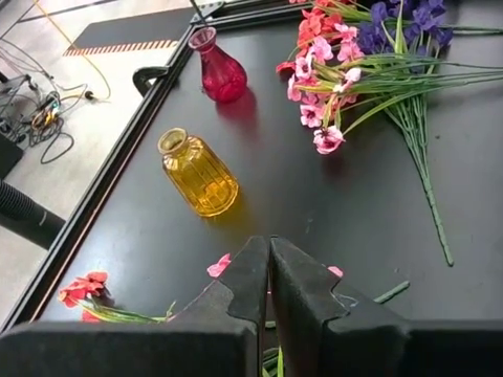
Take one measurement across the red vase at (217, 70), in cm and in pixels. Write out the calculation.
True size ≈ 10.8 cm
Edges: (193, 34), (236, 99)
Size in pixels = √((236 - 193)² + (99 - 34)²) = 78 px
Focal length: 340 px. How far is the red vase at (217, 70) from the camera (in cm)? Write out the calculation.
Depth = focal length · true size / size in pixels = 340 · 10.8 / 78 = 47.1 cm
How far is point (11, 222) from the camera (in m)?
1.25
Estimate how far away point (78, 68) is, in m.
2.94
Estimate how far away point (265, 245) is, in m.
0.10
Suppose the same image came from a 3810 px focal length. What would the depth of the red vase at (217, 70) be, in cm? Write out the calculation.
Depth = focal length · true size / size in pixels = 3810 · 10.8 / 78 = 527.5 cm
